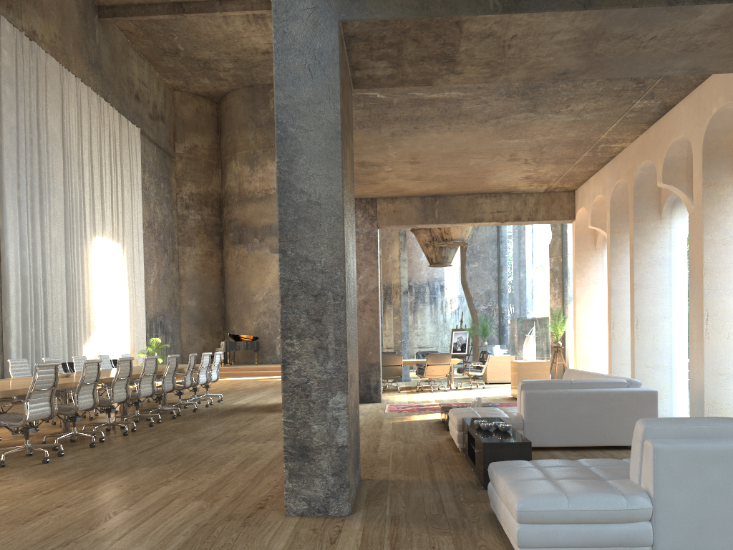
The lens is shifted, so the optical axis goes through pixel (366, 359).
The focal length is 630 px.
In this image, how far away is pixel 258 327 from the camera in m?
25.6

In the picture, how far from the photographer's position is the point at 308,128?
163 inches

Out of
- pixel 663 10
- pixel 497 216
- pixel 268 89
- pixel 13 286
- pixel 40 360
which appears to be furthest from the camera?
pixel 268 89

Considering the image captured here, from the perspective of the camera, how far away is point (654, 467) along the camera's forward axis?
317 cm

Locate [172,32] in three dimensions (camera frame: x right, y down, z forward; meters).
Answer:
(-6.43, -10.88, 20.90)

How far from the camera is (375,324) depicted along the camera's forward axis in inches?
467

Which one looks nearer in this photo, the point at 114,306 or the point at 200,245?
the point at 114,306

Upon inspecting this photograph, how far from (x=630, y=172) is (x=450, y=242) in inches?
294

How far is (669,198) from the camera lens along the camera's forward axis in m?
8.52

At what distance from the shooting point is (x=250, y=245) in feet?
84.0

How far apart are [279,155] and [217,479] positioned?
2.80 meters

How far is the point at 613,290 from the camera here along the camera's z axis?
32.0 ft

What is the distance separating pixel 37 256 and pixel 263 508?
13.5m

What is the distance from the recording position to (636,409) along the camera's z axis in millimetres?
6386

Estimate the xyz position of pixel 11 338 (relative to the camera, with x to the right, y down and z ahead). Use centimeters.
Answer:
(-806, -49, 1426)

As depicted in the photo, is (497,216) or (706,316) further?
(497,216)

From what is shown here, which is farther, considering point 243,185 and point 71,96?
point 243,185

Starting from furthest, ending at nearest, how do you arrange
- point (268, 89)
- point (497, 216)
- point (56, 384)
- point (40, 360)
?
point (268, 89), point (40, 360), point (497, 216), point (56, 384)

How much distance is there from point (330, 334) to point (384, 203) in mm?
8103

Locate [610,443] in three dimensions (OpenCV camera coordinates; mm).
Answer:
(2483, 851, 6409)

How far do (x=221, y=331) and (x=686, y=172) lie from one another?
22.0m

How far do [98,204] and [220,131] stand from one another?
33.2 ft

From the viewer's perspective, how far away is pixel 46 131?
52.2 feet
